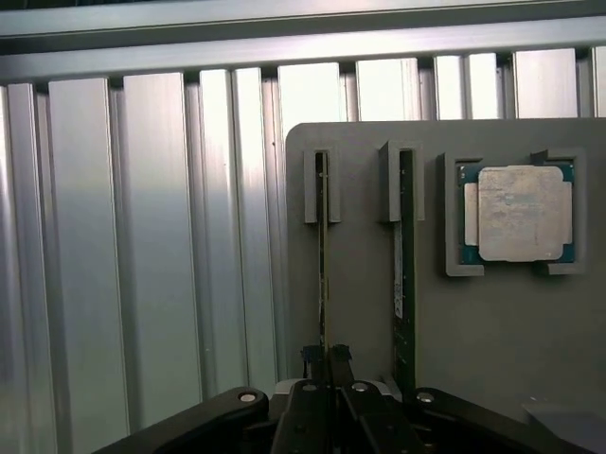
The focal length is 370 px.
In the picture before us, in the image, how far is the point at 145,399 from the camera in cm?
19.3

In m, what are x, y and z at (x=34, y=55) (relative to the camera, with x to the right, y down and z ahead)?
(-0.140, -0.092, 0.193)

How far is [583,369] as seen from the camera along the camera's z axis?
181 mm

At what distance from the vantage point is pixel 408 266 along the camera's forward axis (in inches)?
6.28

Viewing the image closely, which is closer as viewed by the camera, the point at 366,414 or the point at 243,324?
the point at 366,414

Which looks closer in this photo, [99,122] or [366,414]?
[366,414]

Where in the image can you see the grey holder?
[360, 303]

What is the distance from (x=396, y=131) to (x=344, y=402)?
0.425 feet

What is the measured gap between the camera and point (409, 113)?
0.189 metres

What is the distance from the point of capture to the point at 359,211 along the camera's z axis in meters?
0.182

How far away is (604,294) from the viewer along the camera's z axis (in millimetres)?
180

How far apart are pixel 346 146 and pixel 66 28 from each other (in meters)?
0.156

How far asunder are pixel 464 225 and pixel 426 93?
0.237 ft

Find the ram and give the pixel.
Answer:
(322, 246)

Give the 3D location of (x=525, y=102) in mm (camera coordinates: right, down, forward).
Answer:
(113, -65, 187)

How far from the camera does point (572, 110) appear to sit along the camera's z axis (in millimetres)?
186

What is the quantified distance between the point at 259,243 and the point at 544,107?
16.0cm

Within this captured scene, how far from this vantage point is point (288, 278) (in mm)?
186
